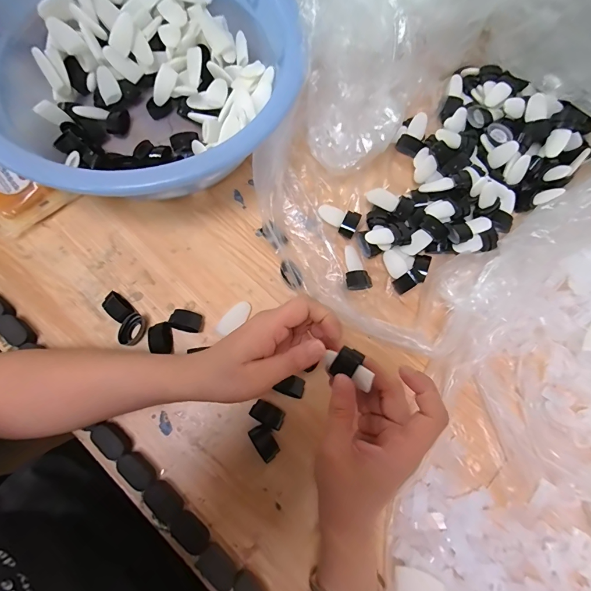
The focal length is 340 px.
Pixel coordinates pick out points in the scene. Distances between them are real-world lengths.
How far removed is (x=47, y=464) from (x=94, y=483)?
7.8 centimetres

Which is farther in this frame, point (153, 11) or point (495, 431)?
point (153, 11)

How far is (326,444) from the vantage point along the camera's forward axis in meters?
0.237

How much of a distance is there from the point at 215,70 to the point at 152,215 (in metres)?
0.202

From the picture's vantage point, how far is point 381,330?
341 millimetres

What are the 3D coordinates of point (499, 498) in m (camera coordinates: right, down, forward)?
(0.206, 0.205, 0.343)

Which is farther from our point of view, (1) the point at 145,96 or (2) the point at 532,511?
(1) the point at 145,96

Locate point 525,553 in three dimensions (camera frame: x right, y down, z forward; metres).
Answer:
(0.220, 0.247, 0.325)

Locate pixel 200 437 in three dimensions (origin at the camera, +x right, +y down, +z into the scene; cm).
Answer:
(-9.5, 14.1, 33.9)

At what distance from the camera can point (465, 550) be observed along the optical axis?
0.316 meters

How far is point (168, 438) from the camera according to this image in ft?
1.114

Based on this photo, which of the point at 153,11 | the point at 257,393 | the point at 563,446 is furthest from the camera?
the point at 153,11

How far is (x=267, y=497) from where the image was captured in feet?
1.089

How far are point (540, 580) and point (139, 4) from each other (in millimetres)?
769

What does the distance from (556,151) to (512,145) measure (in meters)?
0.050

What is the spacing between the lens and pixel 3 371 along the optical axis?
0.279 meters

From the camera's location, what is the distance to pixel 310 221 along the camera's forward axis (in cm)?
39.5

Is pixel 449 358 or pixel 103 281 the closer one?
pixel 449 358

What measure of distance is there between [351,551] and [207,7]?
0.596 metres

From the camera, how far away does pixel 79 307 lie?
1.211ft

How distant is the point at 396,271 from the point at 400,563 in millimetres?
283

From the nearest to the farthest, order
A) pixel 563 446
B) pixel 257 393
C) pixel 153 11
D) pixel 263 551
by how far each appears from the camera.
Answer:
pixel 257 393 < pixel 263 551 < pixel 563 446 < pixel 153 11

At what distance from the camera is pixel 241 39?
0.423 meters
